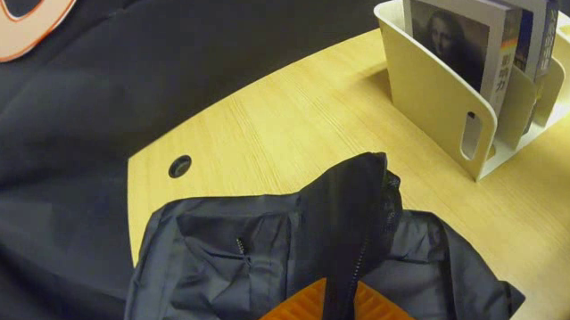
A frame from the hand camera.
**Checking: how far is the worktop near (569, 204) from my camera right now? Reply in plain English.**
Looks like 234 millimeters.

**Tell me which of pixel (533, 238) and pixel (419, 142) sits nearer to the lens. Reply in plain English.**
That's pixel (533, 238).

**Determine whether the black schoolbag near (229, 266) is positioned farther from the camera than pixel (377, 70). Reply YES or NO.**
NO.

**Looking at this photo, what's the depth of pixel (388, 98)? Reply in plain English.**
Approximately 464 millimeters.

**So how far away from us is pixel (228, 53) in this picture? Reply in plain English.**
Pixel (228, 53) sits about 527 millimeters away.

**Depth estimate for pixel (376, 281), please. Reply in plain English.**
Its depth is about 267 millimeters.

**Depth of pixel (140, 20) from the viewer? Reply in plain English.**
Maybe 389 millimeters.

